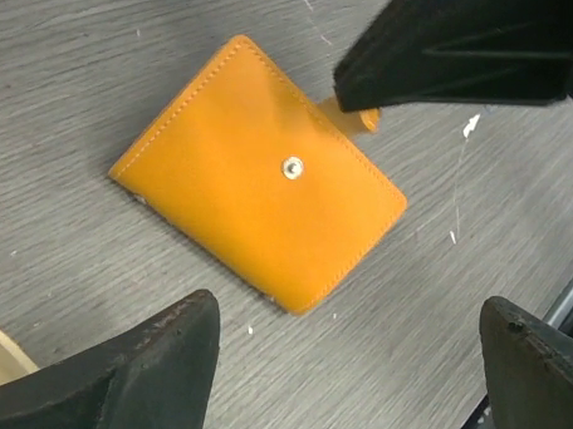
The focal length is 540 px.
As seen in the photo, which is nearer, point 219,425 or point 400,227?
point 219,425

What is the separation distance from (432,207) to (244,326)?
0.15 meters

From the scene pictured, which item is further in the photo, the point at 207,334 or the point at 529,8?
the point at 529,8

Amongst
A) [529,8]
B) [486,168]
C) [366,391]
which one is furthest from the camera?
[486,168]

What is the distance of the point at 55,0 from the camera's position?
23.8 cm

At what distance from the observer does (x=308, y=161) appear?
228 mm

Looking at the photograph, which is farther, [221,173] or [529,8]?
[221,173]

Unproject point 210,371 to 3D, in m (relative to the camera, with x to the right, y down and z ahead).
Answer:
(-0.019, 0.041, 0.142)

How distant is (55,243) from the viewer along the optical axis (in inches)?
8.52

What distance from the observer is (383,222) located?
0.24 m

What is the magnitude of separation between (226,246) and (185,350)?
0.378 feet

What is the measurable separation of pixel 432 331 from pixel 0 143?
0.775ft

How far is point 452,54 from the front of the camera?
17.2cm

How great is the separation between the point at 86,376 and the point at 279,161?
0.15 meters

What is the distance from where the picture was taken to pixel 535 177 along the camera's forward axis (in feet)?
1.36

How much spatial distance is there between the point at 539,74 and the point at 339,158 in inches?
3.36

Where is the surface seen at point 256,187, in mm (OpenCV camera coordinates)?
(-11, -11, 227)

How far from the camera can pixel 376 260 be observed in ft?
0.99

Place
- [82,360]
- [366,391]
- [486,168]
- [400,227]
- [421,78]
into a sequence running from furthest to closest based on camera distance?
[486,168] → [400,227] → [366,391] → [421,78] → [82,360]

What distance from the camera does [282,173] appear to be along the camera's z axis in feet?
0.74

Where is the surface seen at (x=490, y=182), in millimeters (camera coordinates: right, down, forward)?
(147, -23, 378)

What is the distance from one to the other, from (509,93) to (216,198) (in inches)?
4.70

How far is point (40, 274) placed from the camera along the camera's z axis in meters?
0.21
